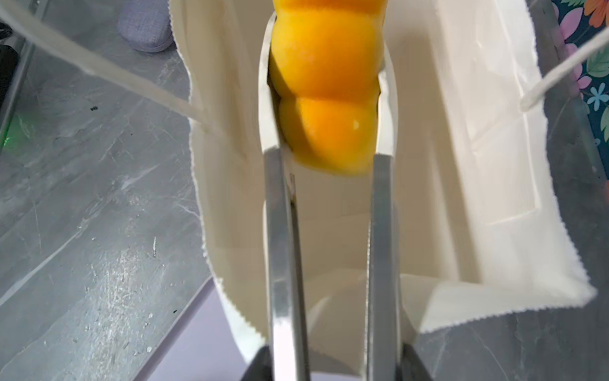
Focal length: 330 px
[request] Looking at this photo, is the spot at [10, 57] or the spot at [481, 14] farther from where the picture was taken?
[reply] spot at [10, 57]
[request] In this picture, how far from the camera is the spot at [173, 252] (cm)? Just the number.
[reply] 36.2
[request] the spot at [162, 61] or the spot at [12, 321] nearer to camera
[reply] spot at [12, 321]
[request] Range to the spot at [142, 325] (cm)? Just the number.
[reply] 34.2
